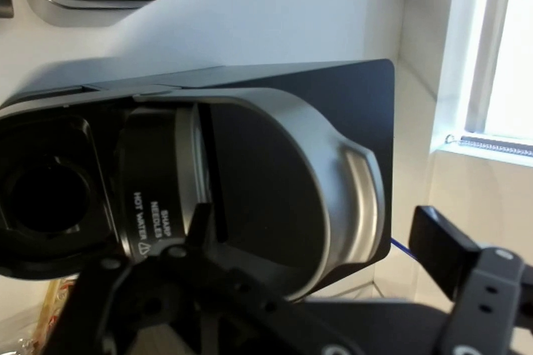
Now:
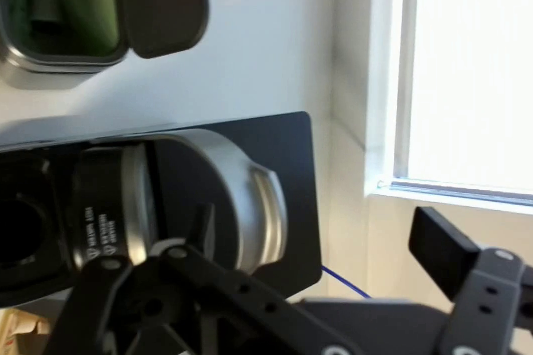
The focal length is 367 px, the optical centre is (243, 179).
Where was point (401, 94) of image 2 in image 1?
[486, 32]
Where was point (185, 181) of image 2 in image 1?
[246, 147]
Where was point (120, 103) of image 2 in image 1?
[165, 43]
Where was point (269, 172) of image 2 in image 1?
[367, 154]
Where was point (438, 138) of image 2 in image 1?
[527, 87]
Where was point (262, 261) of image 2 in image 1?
[346, 259]
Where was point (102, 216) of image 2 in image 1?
[154, 203]
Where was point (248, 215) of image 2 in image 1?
[337, 206]
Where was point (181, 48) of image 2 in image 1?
out of view
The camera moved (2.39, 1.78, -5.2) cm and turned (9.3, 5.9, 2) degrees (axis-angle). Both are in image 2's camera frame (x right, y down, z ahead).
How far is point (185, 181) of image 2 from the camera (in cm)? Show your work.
In image 1: (246, 147)
Lens distortion: small
With the camera's turn undone = (246, 147) rotated by (-9.3, -5.9, -2) degrees = (208, 207)
Shift in y = 207 - 181 = 26 px
Pixels from centre = 207 - 179 = 28 px
Depth = (focal length · move down - pixels from centre · move ahead) / shift = (367 · 1.78 - 28 · (-5.2)) / 26 = (653.26 - (-145.6)) / 26 = 798.86 / 26 = 30.7 cm
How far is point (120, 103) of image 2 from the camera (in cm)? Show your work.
In image 1: (165, 43)
Lens distortion: small
With the camera's turn undone = (165, 43) rotated by (-9.3, -5.9, -2) degrees = (125, 108)
Shift in x = 125 - 120 = 5 px, too small to triangulate
Depth ≈ 61.8 cm
